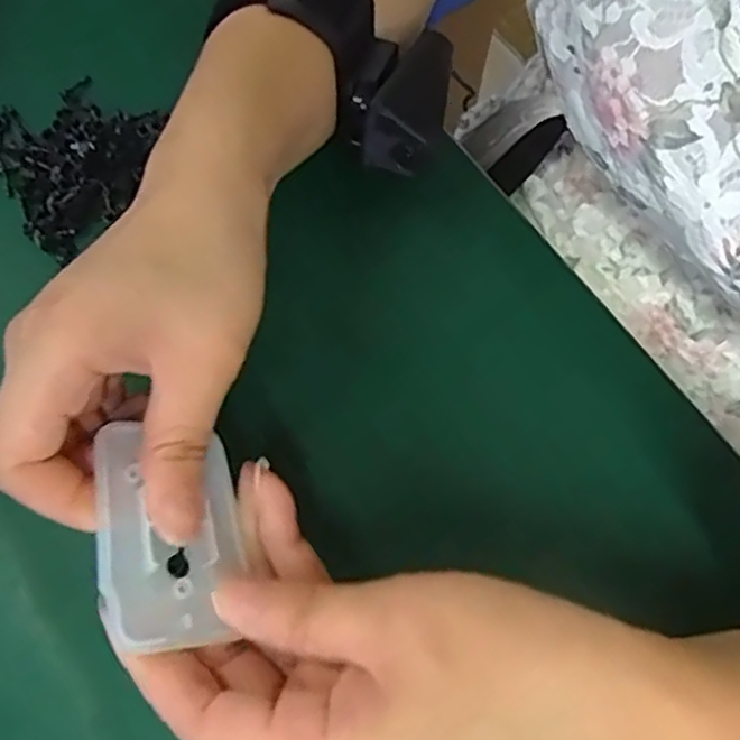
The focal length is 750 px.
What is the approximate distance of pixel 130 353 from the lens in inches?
8.30

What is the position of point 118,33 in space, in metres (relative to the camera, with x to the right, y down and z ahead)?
(-0.130, -0.174, 0.379)

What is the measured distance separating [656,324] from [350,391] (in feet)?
0.440

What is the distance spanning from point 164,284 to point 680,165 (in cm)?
15.5

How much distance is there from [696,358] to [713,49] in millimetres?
142

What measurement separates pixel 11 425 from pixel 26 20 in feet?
0.820

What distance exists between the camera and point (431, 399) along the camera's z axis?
333 millimetres

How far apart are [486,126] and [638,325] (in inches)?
5.59

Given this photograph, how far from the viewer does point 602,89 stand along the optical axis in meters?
0.233

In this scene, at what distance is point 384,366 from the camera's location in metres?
0.329

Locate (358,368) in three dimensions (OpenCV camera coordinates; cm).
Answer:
(-0.5, -0.1, 32.8)

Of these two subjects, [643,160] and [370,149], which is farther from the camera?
[370,149]

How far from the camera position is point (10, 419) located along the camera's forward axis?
0.658 feet

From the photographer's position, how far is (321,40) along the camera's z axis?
269 mm

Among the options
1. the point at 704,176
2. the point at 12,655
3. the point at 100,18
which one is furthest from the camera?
the point at 100,18

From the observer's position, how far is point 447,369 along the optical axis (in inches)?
13.06

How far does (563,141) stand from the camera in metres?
0.359

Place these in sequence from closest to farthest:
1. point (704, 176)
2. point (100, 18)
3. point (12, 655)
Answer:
point (704, 176) → point (12, 655) → point (100, 18)

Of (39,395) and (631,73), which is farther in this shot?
(631,73)

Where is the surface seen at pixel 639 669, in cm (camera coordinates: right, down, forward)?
(6.5, 7.3, 18.7)

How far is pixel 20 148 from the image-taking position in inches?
12.84

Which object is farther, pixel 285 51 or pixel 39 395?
pixel 285 51
